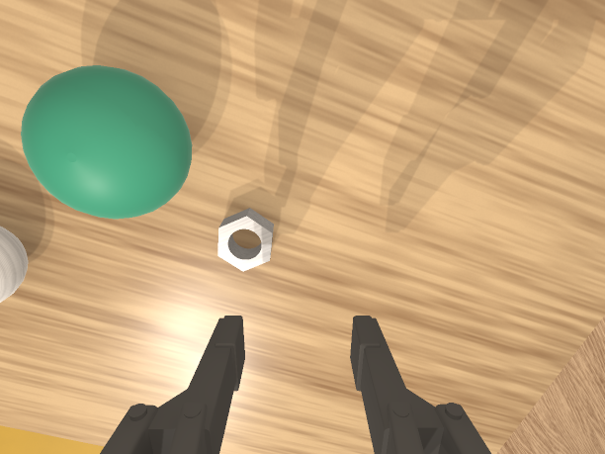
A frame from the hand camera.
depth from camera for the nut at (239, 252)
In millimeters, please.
Somewhere near 175 mm.

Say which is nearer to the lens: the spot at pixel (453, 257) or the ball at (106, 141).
The ball at (106, 141) is closer.

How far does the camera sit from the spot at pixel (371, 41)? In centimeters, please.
15 cm.

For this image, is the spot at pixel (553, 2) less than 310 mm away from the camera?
yes

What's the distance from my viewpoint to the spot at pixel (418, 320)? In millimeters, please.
Looks like 201 mm.

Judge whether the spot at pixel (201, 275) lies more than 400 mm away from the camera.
no

